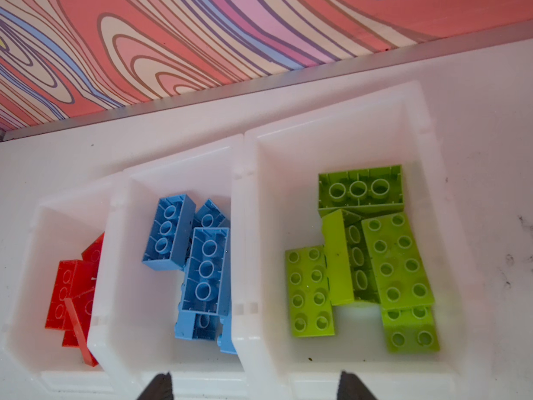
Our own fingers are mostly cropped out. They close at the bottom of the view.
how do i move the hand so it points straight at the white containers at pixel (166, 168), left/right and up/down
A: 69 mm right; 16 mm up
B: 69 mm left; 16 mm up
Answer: B: 69 mm left; 16 mm up
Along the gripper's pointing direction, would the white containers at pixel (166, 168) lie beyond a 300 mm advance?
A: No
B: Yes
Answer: A: No
